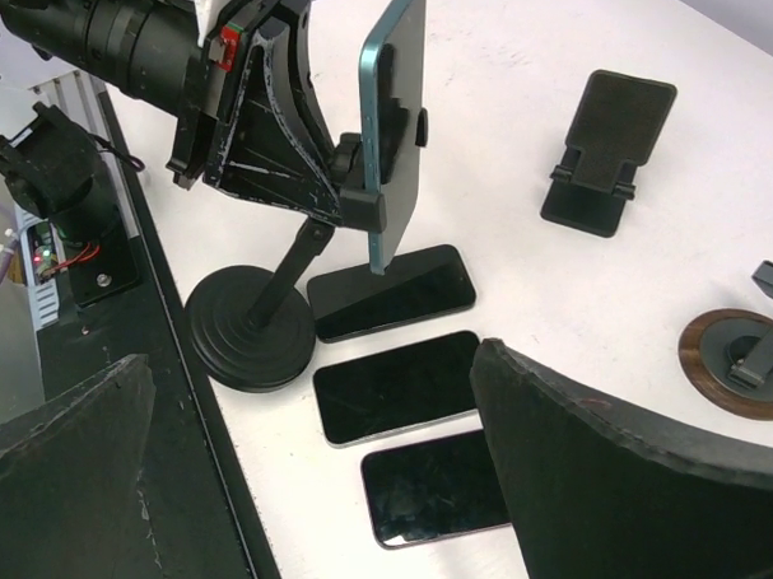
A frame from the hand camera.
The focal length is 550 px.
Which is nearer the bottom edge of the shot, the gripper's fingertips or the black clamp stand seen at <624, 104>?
the gripper's fingertips
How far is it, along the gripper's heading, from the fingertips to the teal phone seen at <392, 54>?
164 mm
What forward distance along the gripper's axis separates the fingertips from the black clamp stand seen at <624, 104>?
331 mm
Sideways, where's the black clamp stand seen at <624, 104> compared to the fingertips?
261 mm to the right
